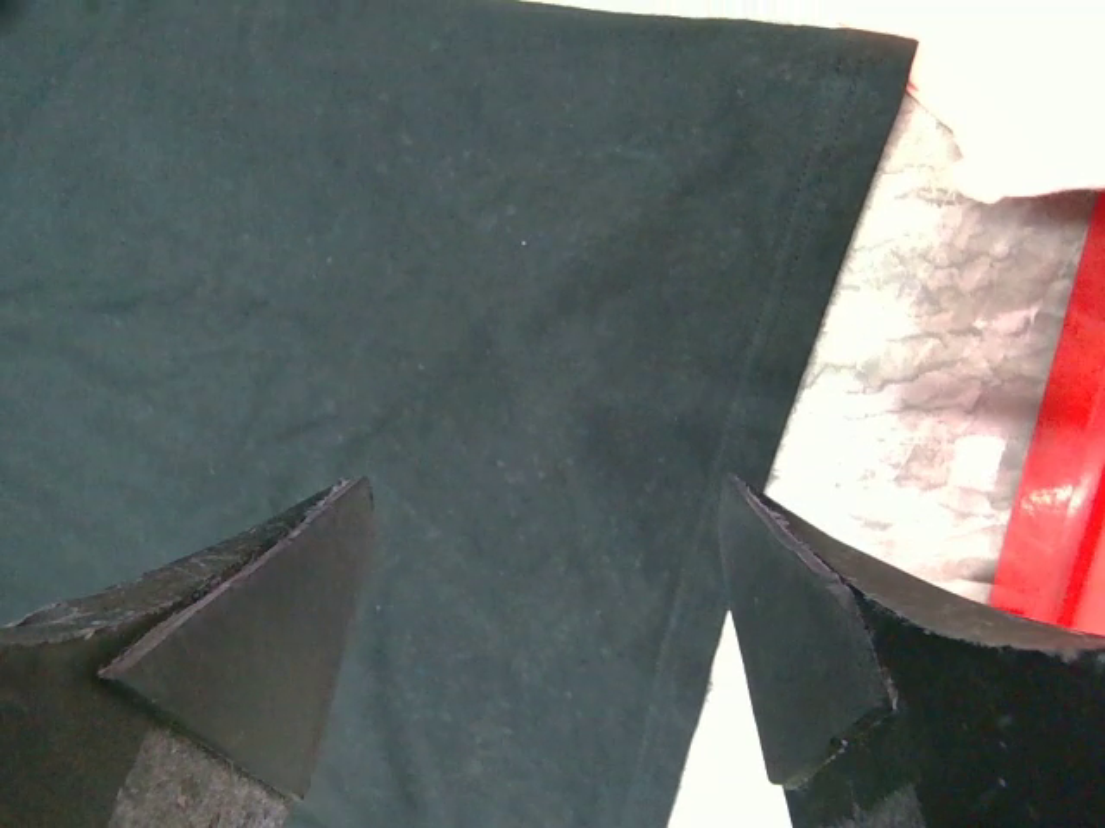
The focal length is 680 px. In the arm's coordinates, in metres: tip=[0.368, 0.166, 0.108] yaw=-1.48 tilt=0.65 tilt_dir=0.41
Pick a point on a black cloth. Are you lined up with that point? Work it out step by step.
Black cloth: at (496, 259)
Spot straight below the gripper: (616, 394)
Gap right in the picture ≈ -0.043 m
Gap up in the picture ≈ 0.046 m
Picture right, in the arm's axes = (cos(yaw), sin(yaw)) = (cos(-1.48), sin(-1.48)) = (0.091, -0.996)
Picture up, in the arm's axes = (-sin(yaw), cos(yaw)) = (0.996, 0.091)
Move = gap right × picture right + gap up × picture up = -0.043 × (0.091, -0.996) + 0.046 × (0.996, 0.091) = (0.042, 0.047) m
Goal = tip + move = (0.368, 0.166) + (0.042, 0.047) = (0.410, 0.213) m
Distance to move = √(0.042² + 0.047²) = 0.063 m
Lined up (within 0.02 m)? 0.063 ≥ 0.02, so no
